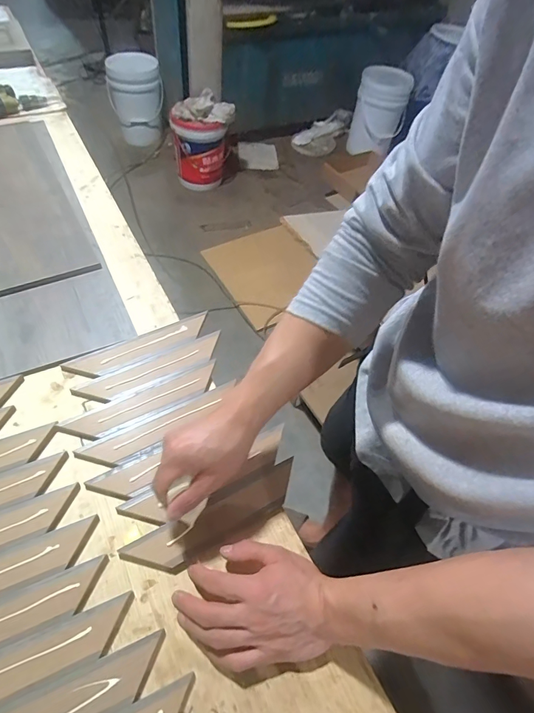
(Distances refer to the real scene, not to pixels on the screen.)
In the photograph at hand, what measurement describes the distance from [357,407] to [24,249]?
60.7cm

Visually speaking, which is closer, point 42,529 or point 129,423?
point 42,529

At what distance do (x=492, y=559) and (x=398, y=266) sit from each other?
10.18 inches

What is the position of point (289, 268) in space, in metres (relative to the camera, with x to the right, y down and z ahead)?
(0.098, -0.413, 2.015)

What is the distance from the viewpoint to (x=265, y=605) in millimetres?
334

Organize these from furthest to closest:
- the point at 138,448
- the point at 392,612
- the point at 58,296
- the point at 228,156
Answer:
1. the point at 228,156
2. the point at 58,296
3. the point at 138,448
4. the point at 392,612

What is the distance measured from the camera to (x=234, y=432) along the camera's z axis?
373mm

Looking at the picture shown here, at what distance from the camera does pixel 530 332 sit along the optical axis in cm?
24.9

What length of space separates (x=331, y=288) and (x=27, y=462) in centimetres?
40.3

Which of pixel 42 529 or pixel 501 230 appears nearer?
pixel 501 230

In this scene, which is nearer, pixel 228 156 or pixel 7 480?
pixel 7 480

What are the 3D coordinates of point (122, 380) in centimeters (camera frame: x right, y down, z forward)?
(-20.3, 3.9, 51.6)

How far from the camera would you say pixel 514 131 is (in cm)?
23.4

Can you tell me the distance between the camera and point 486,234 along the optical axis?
0.26 m

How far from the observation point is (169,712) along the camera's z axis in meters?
0.30

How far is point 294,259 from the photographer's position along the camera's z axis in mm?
2068

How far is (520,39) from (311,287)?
20.7 centimetres

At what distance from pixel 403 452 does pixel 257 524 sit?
0.18 metres

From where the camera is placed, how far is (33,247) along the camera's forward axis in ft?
2.12

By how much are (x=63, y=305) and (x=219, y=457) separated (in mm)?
395

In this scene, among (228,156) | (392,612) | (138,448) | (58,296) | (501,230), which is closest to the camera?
(501,230)

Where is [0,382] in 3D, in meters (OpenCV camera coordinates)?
(-0.365, 0.040, 0.495)

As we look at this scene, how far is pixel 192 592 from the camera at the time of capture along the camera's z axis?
0.37m
